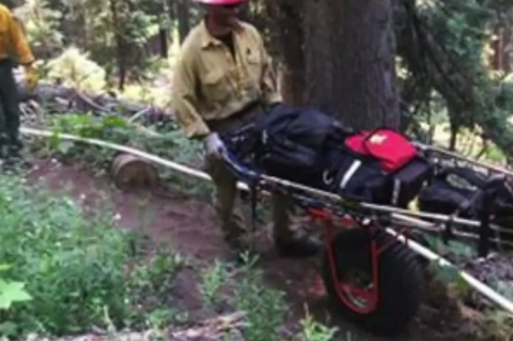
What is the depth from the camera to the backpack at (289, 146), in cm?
296.3
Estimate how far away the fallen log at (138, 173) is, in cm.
401.2
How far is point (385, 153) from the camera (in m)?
2.756
